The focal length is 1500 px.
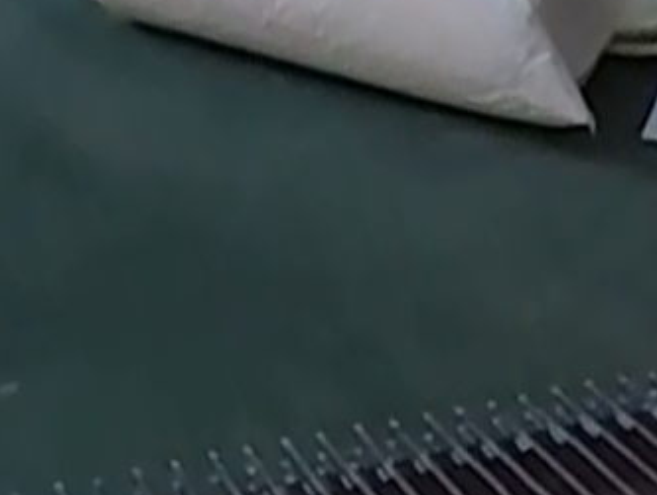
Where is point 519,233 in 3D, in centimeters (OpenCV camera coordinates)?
(8.8, -0.7, 69.5)

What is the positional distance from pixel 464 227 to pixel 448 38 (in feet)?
0.379

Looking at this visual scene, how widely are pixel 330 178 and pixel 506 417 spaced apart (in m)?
0.292

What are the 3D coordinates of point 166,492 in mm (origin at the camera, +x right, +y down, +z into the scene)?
(-50, 76, 466)

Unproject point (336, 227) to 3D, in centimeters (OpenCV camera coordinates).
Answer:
(0.4, -0.9, 71.2)

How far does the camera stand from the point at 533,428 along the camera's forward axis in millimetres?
490

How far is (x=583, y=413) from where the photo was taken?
50.2 centimetres

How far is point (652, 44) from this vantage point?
0.864m

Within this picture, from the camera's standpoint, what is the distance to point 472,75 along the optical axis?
0.758 meters

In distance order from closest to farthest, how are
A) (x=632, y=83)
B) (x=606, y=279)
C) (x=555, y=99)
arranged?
1. (x=606, y=279)
2. (x=555, y=99)
3. (x=632, y=83)

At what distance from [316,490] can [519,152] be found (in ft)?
1.143

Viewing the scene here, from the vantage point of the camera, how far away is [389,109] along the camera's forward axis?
808mm

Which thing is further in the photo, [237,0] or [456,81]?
[237,0]

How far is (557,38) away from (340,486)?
356 millimetres

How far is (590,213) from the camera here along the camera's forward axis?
703 mm

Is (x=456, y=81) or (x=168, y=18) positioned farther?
(x=168, y=18)

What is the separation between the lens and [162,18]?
883 millimetres

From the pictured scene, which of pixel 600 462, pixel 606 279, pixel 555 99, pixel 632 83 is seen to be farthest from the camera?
pixel 632 83

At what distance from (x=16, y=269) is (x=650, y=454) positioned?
1.821 ft

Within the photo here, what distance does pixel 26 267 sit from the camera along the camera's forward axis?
94.2 cm

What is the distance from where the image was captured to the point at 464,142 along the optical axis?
778 mm

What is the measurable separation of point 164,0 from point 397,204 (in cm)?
23.2

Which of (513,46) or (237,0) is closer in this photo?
(513,46)
